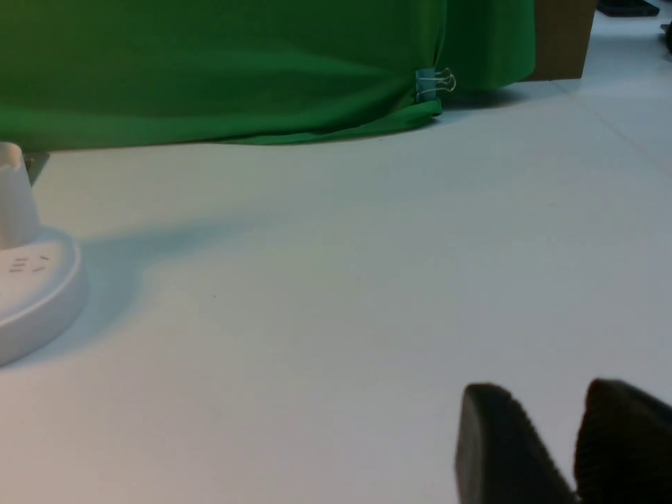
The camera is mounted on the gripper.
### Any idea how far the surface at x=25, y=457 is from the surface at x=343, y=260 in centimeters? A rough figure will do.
24 cm

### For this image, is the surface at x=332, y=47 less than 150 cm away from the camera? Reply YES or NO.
YES

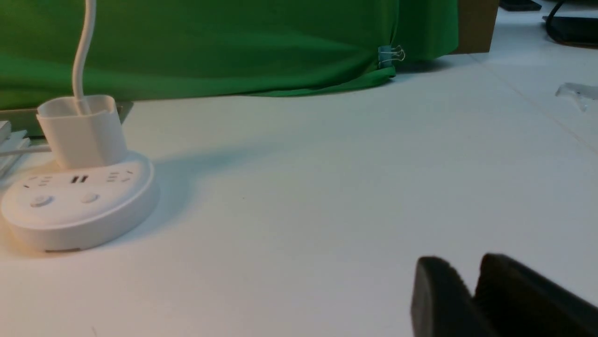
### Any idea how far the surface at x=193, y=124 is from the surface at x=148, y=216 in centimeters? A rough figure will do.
20 cm

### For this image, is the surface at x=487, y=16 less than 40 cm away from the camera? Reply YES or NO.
NO

